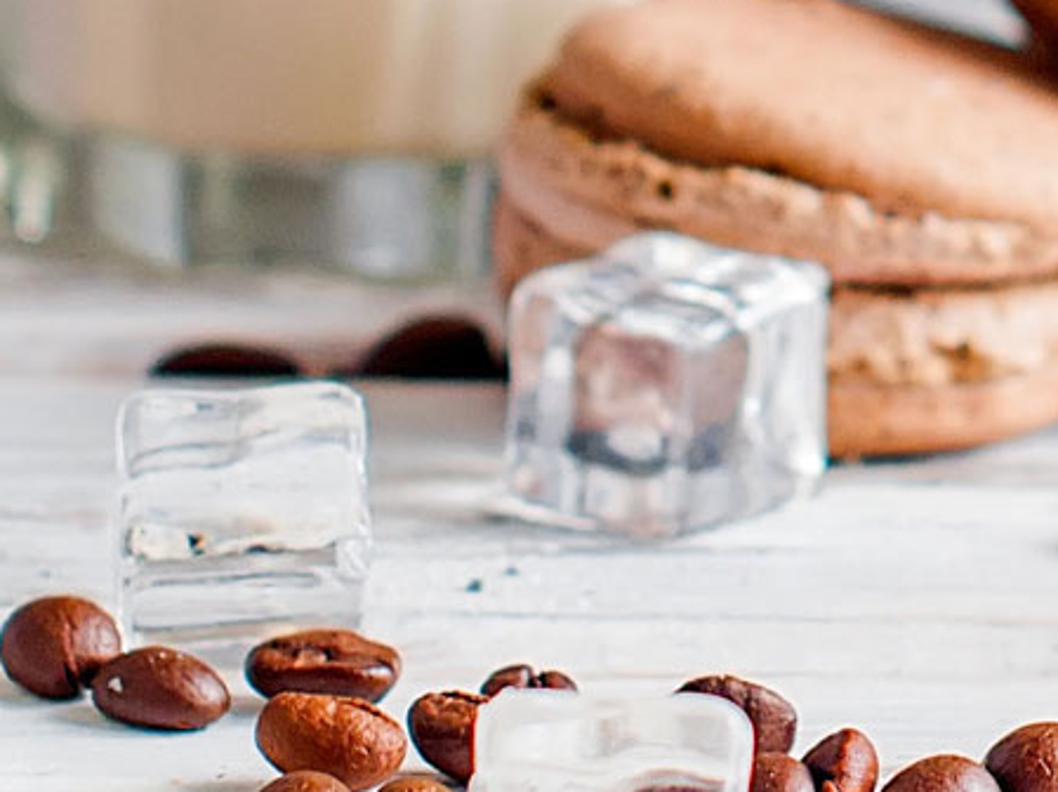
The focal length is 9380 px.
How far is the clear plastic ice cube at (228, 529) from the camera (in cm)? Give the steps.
Endpoints: (247, 383), (247, 635)
Physical size ~ 2.0 cm
Size in pixels = 635 - 383 = 252 px
Depth = focal length * physical size / size in pixels = 9380 * 2.0 / 252 = 74.4 cm
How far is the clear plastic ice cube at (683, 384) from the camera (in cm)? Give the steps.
Endpoints: (509, 384), (827, 384)
Physical size ~ 2.6 cm
Size in pixels = 827 - 509 = 318 px
Depth = focal length * physical size / size in pixels = 9380 * 2.6 / 318 = 76.7 cm
